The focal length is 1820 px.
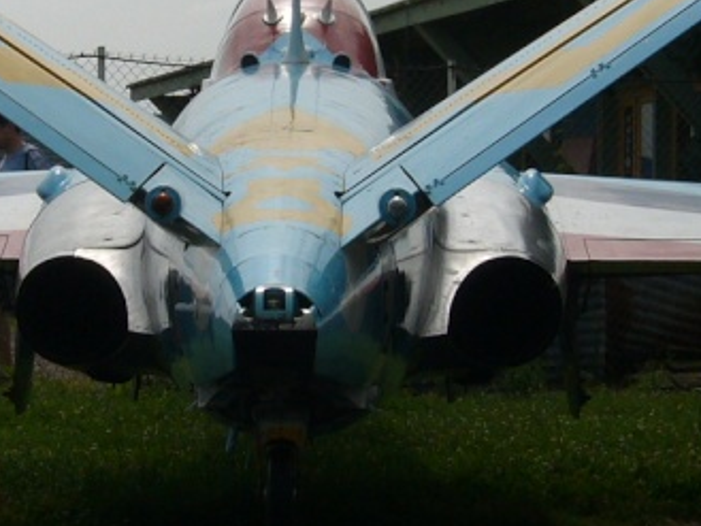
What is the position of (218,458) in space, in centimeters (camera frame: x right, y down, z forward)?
(-70, 104, 970)

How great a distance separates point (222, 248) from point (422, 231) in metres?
1.30

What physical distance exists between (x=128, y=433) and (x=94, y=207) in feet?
14.6

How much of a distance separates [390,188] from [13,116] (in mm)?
1048

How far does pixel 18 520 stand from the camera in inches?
325

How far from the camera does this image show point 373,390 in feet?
19.2

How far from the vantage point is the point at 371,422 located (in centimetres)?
1128

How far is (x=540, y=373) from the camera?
14.2 metres

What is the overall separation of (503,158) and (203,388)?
1238 millimetres

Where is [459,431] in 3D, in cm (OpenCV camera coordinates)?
(64, 100, 1087)

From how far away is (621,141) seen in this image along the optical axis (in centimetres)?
1875

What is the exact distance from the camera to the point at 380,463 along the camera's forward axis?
32.0ft

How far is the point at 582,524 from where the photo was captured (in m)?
8.63

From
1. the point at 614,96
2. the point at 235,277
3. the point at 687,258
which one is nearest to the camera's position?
the point at 235,277

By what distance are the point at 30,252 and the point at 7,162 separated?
5.92 meters

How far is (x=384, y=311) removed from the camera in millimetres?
5639

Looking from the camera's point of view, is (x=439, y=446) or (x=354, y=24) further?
(x=439, y=446)

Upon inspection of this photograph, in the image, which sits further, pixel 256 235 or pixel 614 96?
pixel 614 96

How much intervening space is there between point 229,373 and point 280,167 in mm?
659

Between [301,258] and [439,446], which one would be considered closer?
[301,258]

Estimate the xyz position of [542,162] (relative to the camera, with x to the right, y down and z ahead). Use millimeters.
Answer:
(1625, -850, 15407)

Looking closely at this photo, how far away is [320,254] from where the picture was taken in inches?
194

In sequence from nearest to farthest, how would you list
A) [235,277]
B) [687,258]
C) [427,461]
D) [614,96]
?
[235,277] < [687,258] < [427,461] < [614,96]
